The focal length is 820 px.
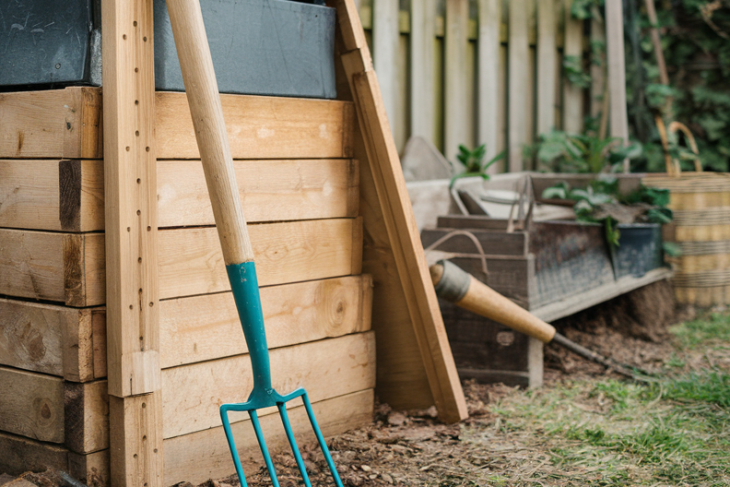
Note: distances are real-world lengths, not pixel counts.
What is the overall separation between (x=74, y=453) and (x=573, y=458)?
1.33m

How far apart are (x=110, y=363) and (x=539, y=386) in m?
1.71

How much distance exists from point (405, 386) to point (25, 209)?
4.20 ft

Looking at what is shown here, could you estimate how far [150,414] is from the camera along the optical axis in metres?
1.73

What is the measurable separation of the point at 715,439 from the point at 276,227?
1.41 meters

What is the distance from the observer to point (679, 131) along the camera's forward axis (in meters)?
5.31

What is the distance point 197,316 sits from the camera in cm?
188

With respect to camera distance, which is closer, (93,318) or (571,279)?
(93,318)

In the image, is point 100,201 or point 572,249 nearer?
point 100,201

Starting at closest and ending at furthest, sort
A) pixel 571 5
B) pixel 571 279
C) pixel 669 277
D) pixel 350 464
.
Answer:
pixel 350 464 < pixel 571 279 < pixel 669 277 < pixel 571 5

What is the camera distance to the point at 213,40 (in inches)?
73.0

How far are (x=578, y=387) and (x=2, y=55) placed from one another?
7.16ft

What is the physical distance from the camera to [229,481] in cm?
200

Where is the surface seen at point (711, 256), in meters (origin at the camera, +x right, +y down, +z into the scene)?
(1.71, 0.06, 4.26)

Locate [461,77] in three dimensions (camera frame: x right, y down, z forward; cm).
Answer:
(51, -88, 438)

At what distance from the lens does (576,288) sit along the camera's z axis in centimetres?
335

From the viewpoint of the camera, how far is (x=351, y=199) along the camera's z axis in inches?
93.0

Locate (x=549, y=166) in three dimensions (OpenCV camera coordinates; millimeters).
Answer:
(1076, -456, 4896)

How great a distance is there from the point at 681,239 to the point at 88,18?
11.0ft

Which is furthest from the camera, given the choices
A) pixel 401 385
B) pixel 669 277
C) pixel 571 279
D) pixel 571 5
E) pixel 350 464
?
pixel 571 5

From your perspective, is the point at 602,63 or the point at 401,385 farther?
the point at 602,63

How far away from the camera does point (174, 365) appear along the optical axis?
6.04 ft

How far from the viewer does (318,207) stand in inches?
88.0
